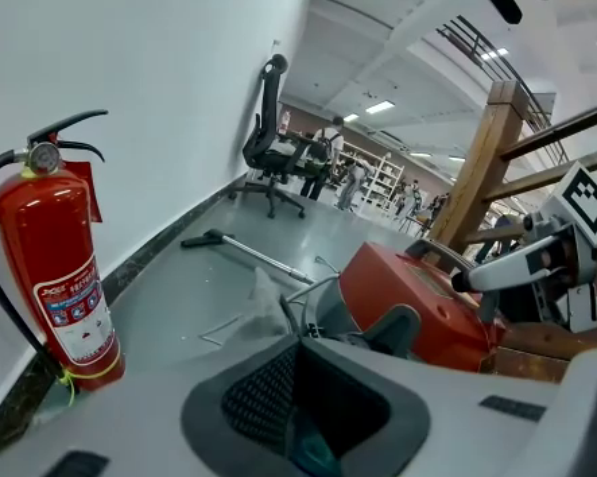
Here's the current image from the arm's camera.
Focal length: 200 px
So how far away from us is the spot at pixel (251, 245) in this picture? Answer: 40.2 inches
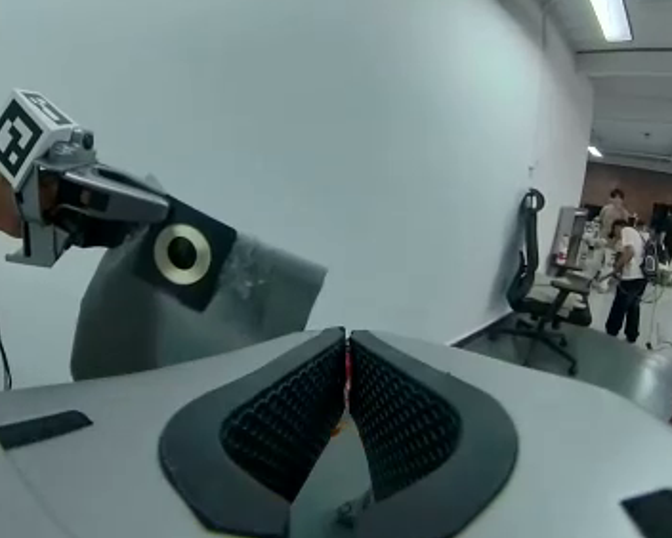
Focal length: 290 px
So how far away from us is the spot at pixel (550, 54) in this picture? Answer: 56.1 inches
